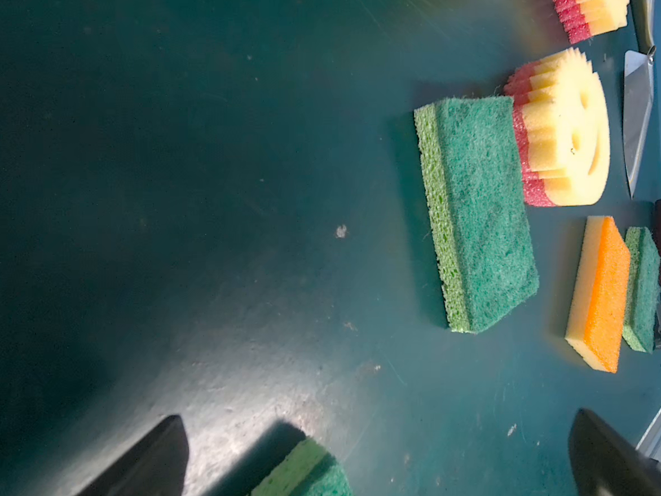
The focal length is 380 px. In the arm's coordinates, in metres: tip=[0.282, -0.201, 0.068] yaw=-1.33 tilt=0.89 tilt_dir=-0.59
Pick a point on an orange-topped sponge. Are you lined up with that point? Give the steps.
Orange-topped sponge: at (598, 303)
Where the gripper would land, going straight down: (260, 375)
Gap right in the picture ≈ 0.292 m
Gap up in the picture ≈ 0.000 m
Picture right, in the arm's axes = (cos(yaw), sin(yaw)) = (cos(-1.33), sin(-1.33)) = (0.238, -0.971)
Picture up, in the arm's axes = (-sin(yaw), cos(yaw)) = (0.971, 0.238)
Move = gap right × picture right + gap up × picture up = 0.292 × (0.238, -0.971) + 0.000 × (0.971, 0.238) = (0.069, -0.284) m
Goal = tip + move = (0.282, -0.201) + (0.069, -0.284) = (0.351, -0.485) m
Distance to move = √(0.069² + (-0.284)²) = 0.292 m
Lined up (within 0.02 m)? 0.292 ≥ 0.02, so no
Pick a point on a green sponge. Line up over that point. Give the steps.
Green sponge: at (471, 164)
Where the gripper would land, going straight down: (260, 375)
Gap right in the picture ≈ 0.104 m
Gap up in the picture ≈ 0.084 m
Picture right, in the arm's axes = (cos(yaw), sin(yaw)) = (cos(-1.33), sin(-1.33)) = (0.238, -0.971)
Picture up, in the arm's axes = (-sin(yaw), cos(yaw)) = (0.971, 0.238)
Move = gap right × picture right + gap up × picture up = 0.104 × (0.238, -0.971) + 0.084 × (0.971, 0.238) = (0.106, -0.081) m
Goal = tip + move = (0.282, -0.201) + (0.106, -0.081) = (0.388, -0.282) m
Distance to move = √(0.106² + (-0.081)²) = 0.133 m
Lined up before the move (within 0.02 m)? 0.133 ≥ 0.02, so no
